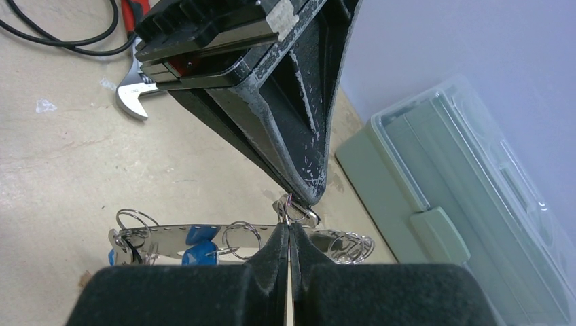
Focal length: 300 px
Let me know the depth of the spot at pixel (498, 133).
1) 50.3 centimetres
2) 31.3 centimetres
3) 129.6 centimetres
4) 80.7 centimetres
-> 1
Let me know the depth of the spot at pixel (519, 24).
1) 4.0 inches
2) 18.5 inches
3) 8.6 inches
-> 2
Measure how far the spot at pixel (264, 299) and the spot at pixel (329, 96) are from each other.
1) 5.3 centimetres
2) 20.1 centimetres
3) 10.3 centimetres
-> 3
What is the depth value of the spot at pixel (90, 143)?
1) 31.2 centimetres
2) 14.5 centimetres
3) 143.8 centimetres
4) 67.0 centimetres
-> 1
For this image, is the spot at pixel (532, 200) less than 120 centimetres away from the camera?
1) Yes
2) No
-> 1
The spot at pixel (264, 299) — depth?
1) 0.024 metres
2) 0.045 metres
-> 2
